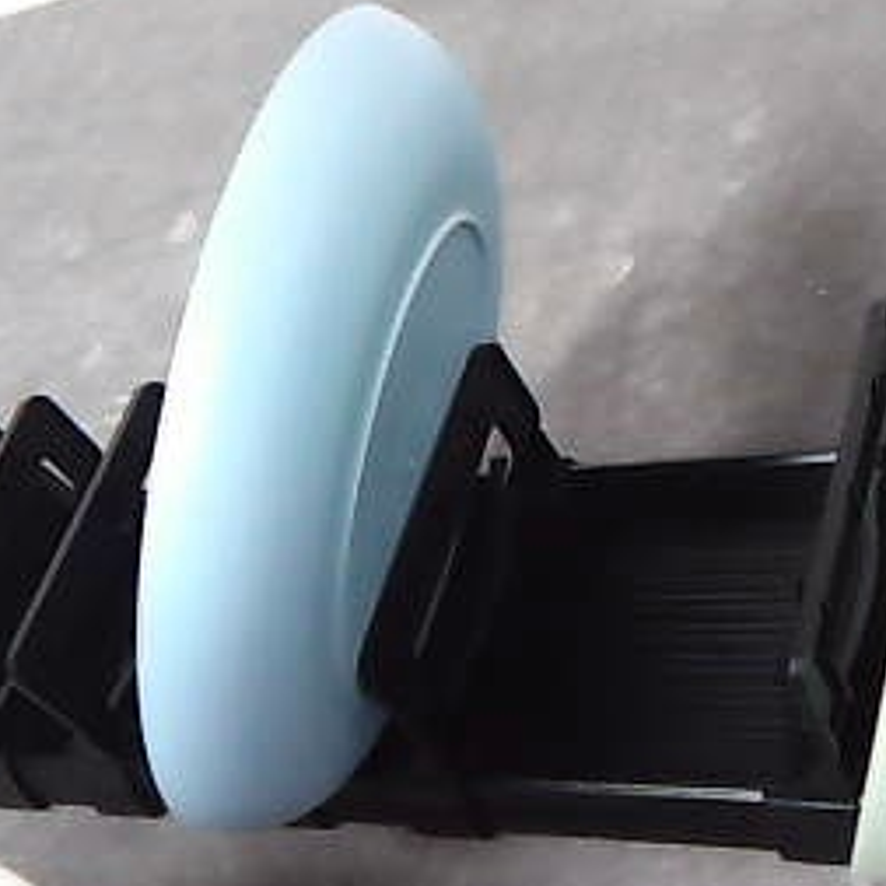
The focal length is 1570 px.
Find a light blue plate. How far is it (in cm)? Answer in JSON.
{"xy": [348, 274], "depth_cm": 30.7}
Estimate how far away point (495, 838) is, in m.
0.430
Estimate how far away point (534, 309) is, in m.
0.540
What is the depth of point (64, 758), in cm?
48.4
